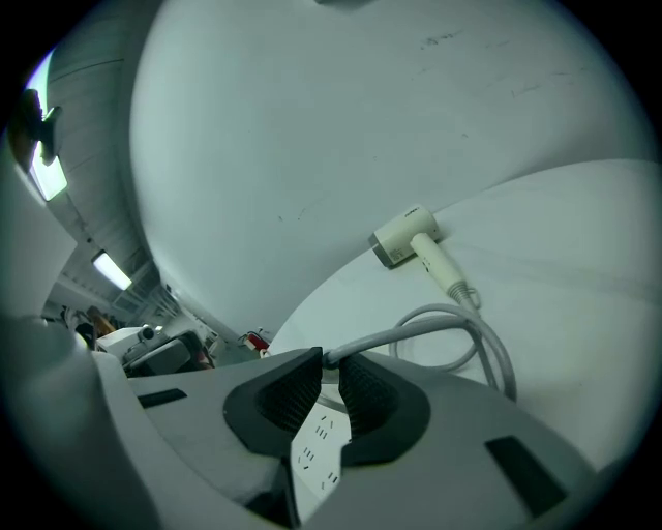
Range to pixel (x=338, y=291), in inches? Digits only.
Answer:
14.1
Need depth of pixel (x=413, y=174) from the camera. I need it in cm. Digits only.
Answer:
27.7
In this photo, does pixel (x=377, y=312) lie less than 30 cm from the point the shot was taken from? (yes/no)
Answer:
Yes.
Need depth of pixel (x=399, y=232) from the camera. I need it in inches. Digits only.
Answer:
9.5
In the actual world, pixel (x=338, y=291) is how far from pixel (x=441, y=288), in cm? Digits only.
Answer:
21.9
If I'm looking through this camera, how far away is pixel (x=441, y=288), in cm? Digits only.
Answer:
18.3
